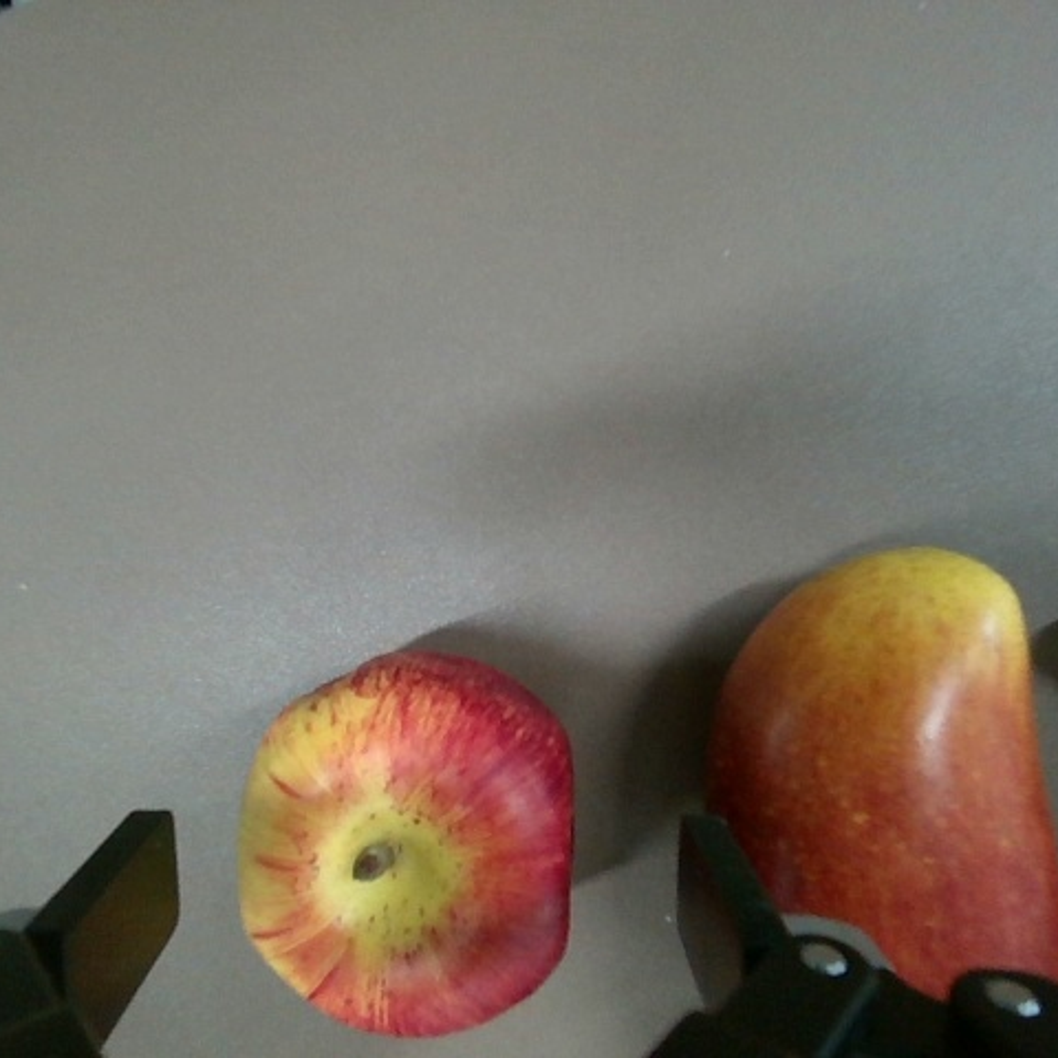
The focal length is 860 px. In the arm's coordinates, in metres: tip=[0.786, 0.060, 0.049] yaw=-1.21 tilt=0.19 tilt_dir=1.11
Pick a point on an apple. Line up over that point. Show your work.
Apple: at (408, 794)
Going straight down, the gripper lands at: (427, 861)
Gap right in the image ≈ -0.001 m
Gap up in the image ≈ 0.015 m
Image right, in the arm's axes = (cos(yaw), sin(yaw)) = (cos(-1.21), sin(-1.21)) = (0.353, -0.936)
Image up, in the arm's axes = (-sin(yaw), cos(yaw)) = (0.936, 0.353)
Move = gap right × image right + gap up × image up = -0.001 × (0.353, -0.936) + 0.015 × (0.936, 0.353) = (0.014, 0.006) m
New position = tip + move = (0.786, 0.060) + (0.014, 0.006) = (0.800, 0.066) m
Length of the move = √(0.014² + 0.006²) = 0.015 m
Already lined up (within 0.02 m)? 0.015 < 0.02, so yes
